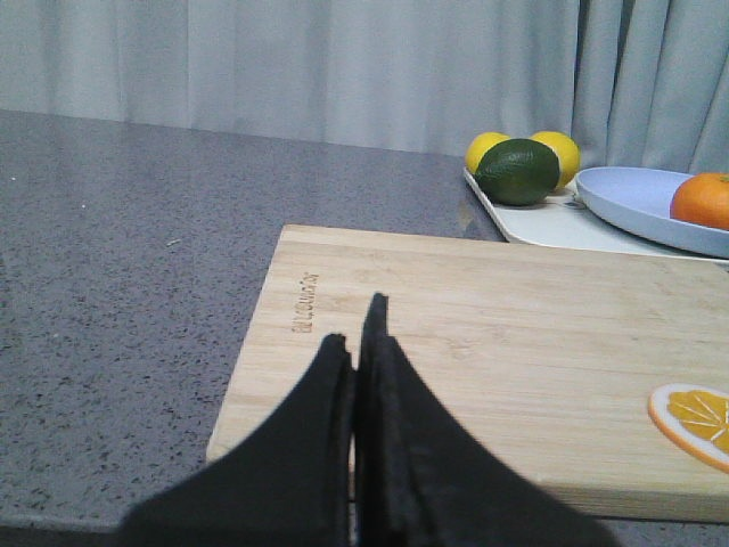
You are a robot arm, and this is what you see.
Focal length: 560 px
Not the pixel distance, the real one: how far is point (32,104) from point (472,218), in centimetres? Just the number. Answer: 60.8
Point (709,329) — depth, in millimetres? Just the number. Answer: 326
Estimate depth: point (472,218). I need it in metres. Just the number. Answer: 0.530
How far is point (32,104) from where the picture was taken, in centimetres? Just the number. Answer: 74.9
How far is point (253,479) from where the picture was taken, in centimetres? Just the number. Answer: 6.5
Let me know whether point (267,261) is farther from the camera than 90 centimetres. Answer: No
